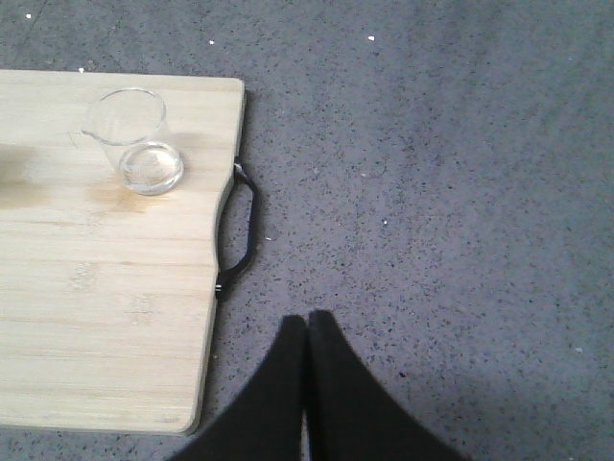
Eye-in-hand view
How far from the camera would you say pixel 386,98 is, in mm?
419 mm.
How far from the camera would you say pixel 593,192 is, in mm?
369 mm.
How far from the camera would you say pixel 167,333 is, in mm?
286 mm.
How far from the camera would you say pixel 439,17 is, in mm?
478 mm.
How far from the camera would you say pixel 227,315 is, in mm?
311 mm.
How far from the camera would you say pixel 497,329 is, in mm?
310 mm.
